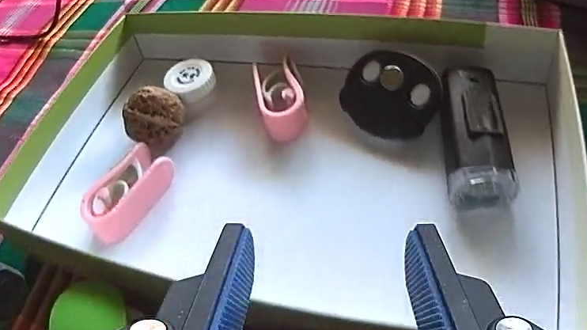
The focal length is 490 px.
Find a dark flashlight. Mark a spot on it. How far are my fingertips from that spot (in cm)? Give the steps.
Where the fingertips would meet: pixel (328, 249), depth ~ 12.9 cm
Dark flashlight: pixel (475, 139), depth ~ 18.8 cm
Forward = object depth - fingertip depth = 18.8 - 12.9 = 5.9 cm
Right of the fingertips ~ 5.9 cm
Down from the fingertips ~ -2.7 cm
Straight-line distance = sqrt(forward**2 + right**2 + down**2) = sqrt(5.9**2 + 5.9**2 + (-2.7)**2) = 8.8 cm
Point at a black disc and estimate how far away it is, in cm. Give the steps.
Position in the image: (392, 96)
Edges: (347, 73), (433, 117)
Size in pixels = sqrt((433 - 347)**2 + (117 - 73)**2) = 97 px
Actual size ~ 4.5 cm
Depth = focal length * actual size / size in pixels = 490 * 4.5 / 97 = 22.7 cm
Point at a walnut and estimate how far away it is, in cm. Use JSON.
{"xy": [153, 118], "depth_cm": 21.8}
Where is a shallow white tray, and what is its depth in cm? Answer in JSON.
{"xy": [574, 155], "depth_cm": 16.8}
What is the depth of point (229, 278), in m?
0.097
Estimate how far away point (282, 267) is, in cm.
18.4
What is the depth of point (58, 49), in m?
0.317
